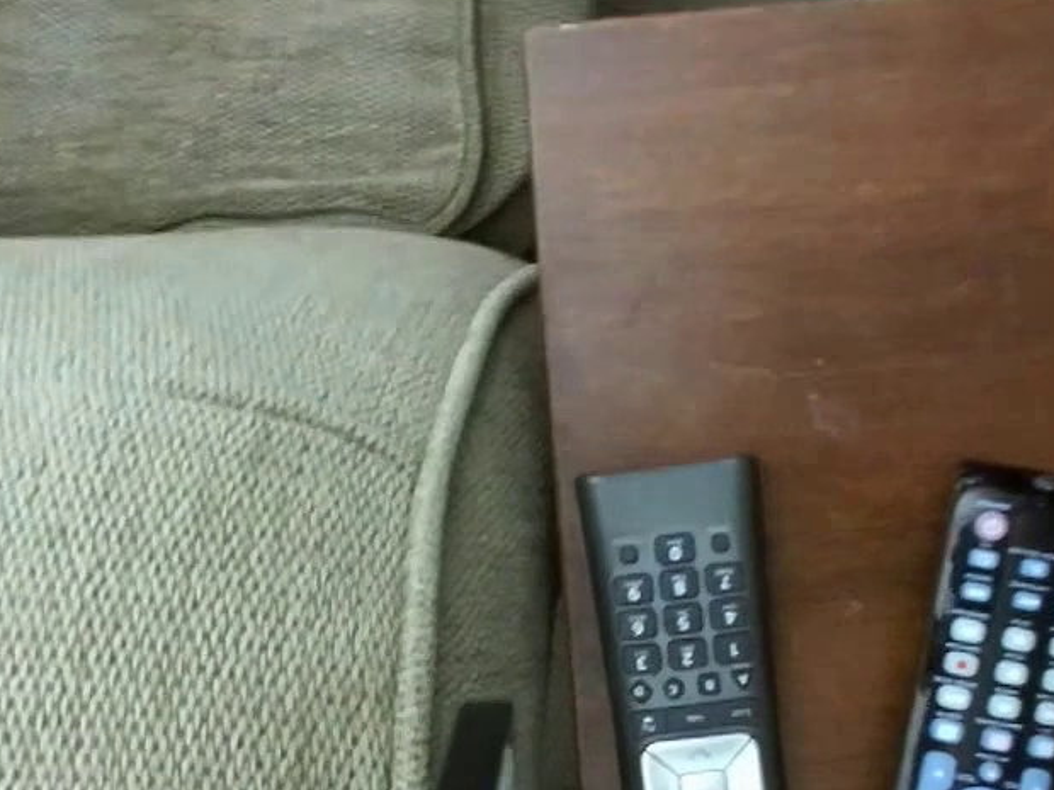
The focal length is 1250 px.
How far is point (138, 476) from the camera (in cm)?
28.4
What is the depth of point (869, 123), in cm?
36.1
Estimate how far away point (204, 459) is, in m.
0.291
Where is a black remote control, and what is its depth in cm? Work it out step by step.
Position in the image: (670, 519)
Endpoints: (620, 760), (775, 741)
Size in the image = √((775 − 620)² + (760 − 741)²) = 156 px
Physical size ≈ 4.5 cm
Distance = focal length × physical size / size in the image = 1250 × 4.5 / 156 = 36.1 cm
